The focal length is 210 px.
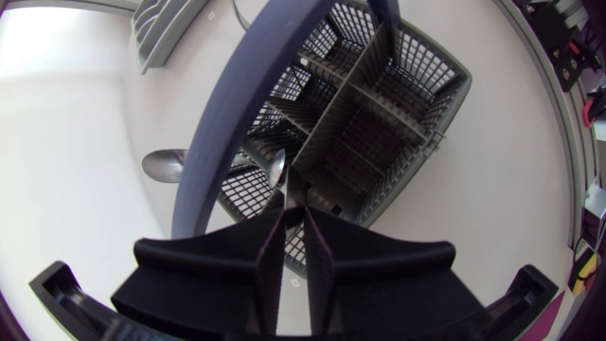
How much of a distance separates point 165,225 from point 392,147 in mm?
592

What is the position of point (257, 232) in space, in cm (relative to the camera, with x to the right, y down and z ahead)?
(-1.2, 2.5, 6.4)

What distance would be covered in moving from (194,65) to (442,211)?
0.485 meters

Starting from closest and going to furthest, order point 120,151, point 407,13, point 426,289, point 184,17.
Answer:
1. point 426,289
2. point 407,13
3. point 184,17
4. point 120,151

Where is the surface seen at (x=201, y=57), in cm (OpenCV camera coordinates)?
(-18.1, -18.9, 36.0)

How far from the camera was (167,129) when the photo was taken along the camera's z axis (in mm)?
435

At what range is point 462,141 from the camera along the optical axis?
198 mm

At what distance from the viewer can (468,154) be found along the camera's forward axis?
0.644ft

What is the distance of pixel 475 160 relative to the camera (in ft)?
0.630

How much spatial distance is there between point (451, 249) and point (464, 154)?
9.18 inches

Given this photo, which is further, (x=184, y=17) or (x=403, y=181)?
(x=184, y=17)

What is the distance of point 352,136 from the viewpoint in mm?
253

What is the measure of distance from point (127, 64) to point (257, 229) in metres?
0.832

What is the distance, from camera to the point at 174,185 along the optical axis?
1.465 feet

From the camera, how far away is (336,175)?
0.265 m

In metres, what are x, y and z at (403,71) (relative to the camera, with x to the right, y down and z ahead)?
(0.126, -0.095, 0.210)

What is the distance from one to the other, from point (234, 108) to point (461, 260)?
33.3 cm

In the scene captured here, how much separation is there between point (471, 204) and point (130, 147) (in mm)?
851

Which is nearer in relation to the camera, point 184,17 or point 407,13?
point 407,13

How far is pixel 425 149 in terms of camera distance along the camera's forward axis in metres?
0.123

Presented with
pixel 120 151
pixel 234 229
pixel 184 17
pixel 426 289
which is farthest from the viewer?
pixel 120 151

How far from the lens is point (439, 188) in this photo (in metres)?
0.217

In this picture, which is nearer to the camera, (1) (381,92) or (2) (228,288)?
(2) (228,288)
